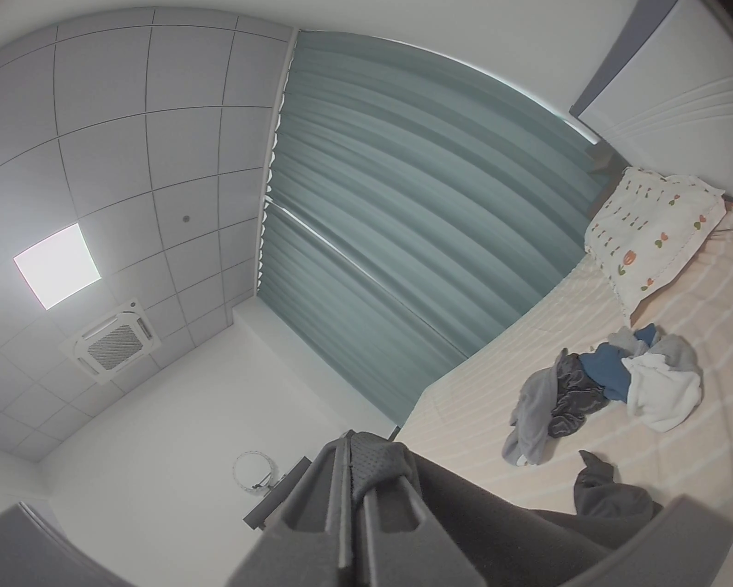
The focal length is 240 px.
From the viewpoint of this photo, the surface at x=505, y=235 is 1.4m away.
From the viewpoint of this photo, the surface at x=381, y=324 is 2.3m away.
From the viewpoint of this photo, the surface at x=336, y=112 is 1.6m away.
From the viewpoint of this photo, the surface at x=359, y=347 is 2.7m away.
From the viewpoint of this photo, the surface at x=227, y=381 is 2.8m away.
From the viewpoint of this photo, the surface at x=420, y=349 is 2.2m away.
The surface at x=421, y=169 has a depth from the camera of 1.5m.
The distance from the surface at x=420, y=349 to the surface at x=227, y=381 is 2.6m.
